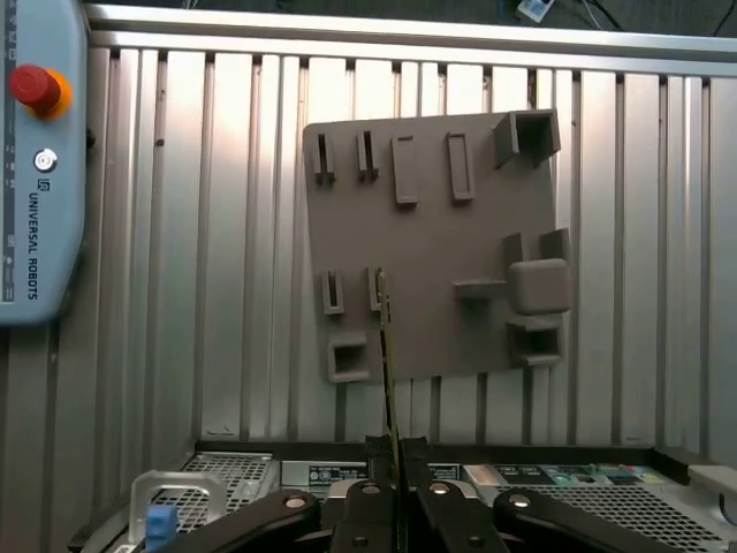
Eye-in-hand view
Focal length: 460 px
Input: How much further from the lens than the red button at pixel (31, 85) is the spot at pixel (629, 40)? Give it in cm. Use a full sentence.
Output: In this image, the spot at pixel (629, 40) is behind the red button at pixel (31, 85) by roughly 8.2 cm.
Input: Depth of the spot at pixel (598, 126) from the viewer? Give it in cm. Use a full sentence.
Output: Looking through the camera, the spot at pixel (598, 126) is about 39.8 cm away.
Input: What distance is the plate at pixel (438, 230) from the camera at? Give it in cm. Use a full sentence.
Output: Looking through the camera, the plate at pixel (438, 230) is about 38.1 cm away.
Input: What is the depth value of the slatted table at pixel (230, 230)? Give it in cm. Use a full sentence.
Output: Looking through the camera, the slatted table at pixel (230, 230) is about 38.0 cm away.
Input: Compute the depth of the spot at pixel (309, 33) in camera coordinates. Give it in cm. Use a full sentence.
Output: Measured from the camera, the spot at pixel (309, 33) is 39.0 cm away.
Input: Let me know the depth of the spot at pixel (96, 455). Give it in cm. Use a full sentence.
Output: The image puts the spot at pixel (96, 455) at a depth of 36.9 cm.
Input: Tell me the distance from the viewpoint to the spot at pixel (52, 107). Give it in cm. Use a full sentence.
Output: The distance between the lens and the spot at pixel (52, 107) is 33.5 cm.
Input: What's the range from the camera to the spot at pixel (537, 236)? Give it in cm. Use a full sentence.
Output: From the viewpoint of this photo, the spot at pixel (537, 236) is 38.5 cm away.
